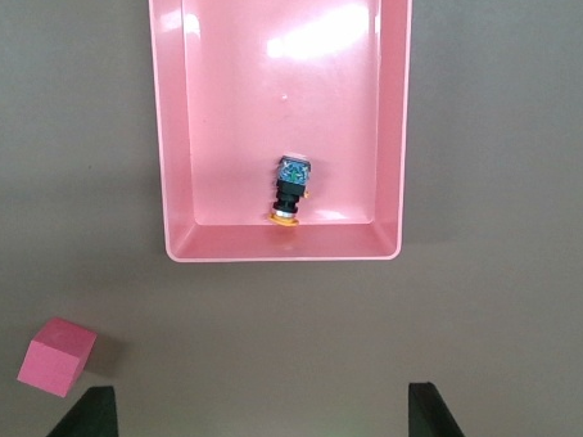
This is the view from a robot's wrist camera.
1. Would lifting the pink cube at <59, 348> straight up in the picture leave it on the left side of the image?
1) no
2) yes
2
2. Which way should the pink cube at <59, 348> slide to get farther from the centre of the photo, left or right?
1) left
2) right
1
